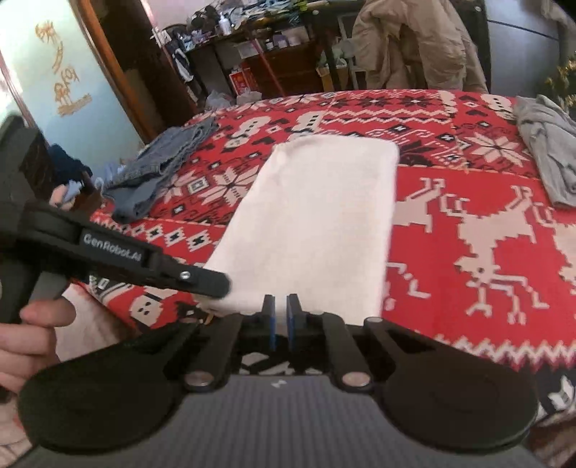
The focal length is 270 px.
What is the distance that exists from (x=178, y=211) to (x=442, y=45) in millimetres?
987

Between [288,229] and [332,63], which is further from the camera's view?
[332,63]

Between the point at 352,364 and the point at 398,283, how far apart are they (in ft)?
0.502

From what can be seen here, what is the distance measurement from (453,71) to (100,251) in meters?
1.113

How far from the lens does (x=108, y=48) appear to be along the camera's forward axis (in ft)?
3.875

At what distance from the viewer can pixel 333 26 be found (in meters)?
1.344

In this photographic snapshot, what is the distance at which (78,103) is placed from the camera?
117.7 cm

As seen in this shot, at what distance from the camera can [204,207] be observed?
348mm

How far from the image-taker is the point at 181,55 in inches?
64.24

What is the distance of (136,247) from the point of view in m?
0.133

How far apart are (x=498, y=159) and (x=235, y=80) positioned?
6.802ft

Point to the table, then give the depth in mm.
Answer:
(480,204), 212 mm

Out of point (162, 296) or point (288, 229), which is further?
point (162, 296)

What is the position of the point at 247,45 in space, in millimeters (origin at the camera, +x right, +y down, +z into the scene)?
(-210, -1344, 1526)

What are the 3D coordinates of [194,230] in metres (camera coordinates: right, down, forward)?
(-0.103, -0.007, 0.322)

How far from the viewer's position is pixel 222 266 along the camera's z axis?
21.0 cm

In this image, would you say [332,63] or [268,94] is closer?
[332,63]

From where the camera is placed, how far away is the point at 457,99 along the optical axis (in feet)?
1.220
